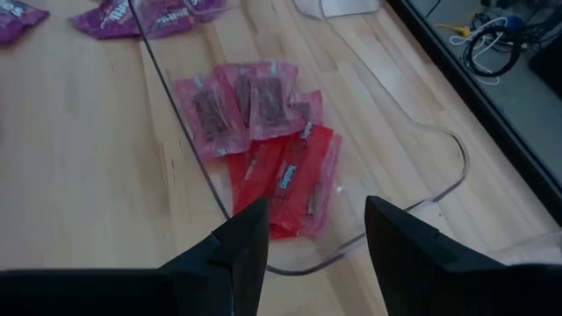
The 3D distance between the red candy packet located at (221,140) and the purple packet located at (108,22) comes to 21 cm.
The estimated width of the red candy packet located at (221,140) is 5 cm.
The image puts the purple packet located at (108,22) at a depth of 33 cm.
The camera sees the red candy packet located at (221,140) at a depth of 28 cm.
